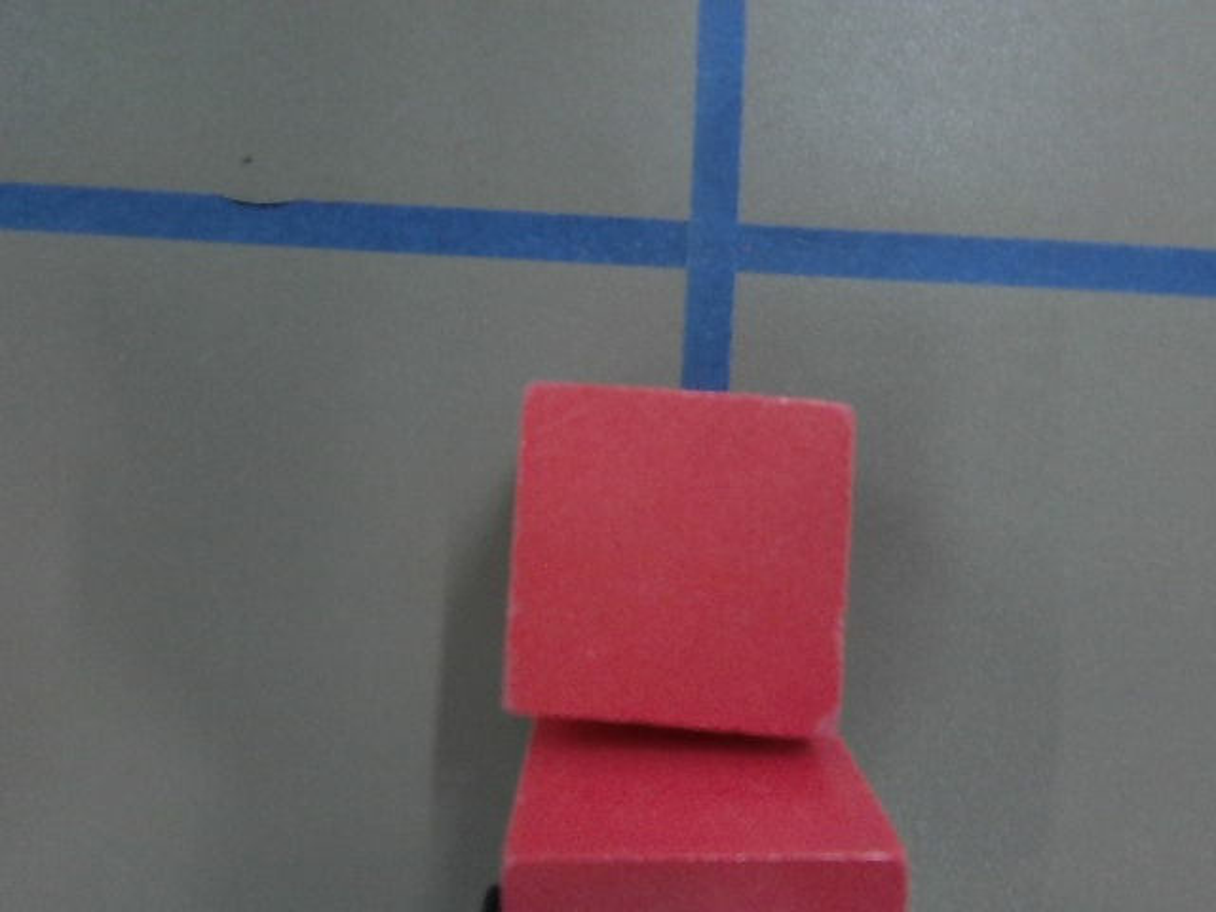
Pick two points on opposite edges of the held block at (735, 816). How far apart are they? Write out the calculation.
True size ≈ 5.0 cm
Edge pixels: (512, 816), (886, 816)
Apparent size = 886 − 512 = 374 px
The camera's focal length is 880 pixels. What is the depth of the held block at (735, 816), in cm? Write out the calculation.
Depth = focal length × true size ÷ apparent size = 880 × 5.0 ÷ 374 = 11.8 cm
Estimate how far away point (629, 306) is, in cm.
18.3
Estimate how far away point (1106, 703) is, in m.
0.178
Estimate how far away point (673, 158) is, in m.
0.183
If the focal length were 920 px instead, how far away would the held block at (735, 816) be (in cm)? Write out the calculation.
Depth = focal length × true size ÷ apparent size = 920 × 5.0 ÷ 374 = 12.3 cm
